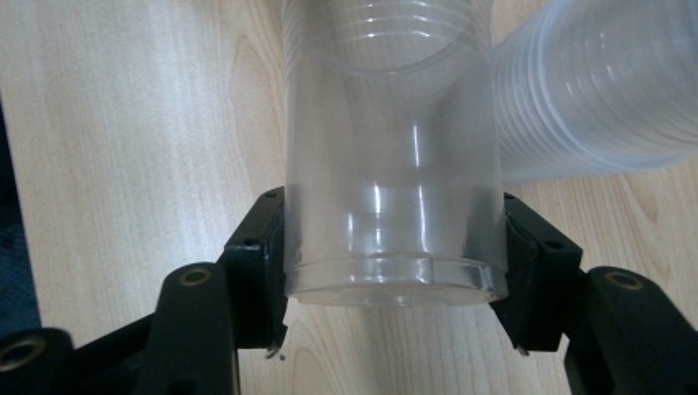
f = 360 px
Pixel (537,250) — depth? Roughly 7.2cm.
I'm trying to tell which is farther from the camera, pixel (259,76) or pixel (438,106). Pixel (259,76).
What's the camera-distance offset of pixel (61,168) beyond pixel (374,92)? Roughly 11.1cm.
How far into the scene is pixel (293,155), counting from the camera? Roughly 8.2cm.
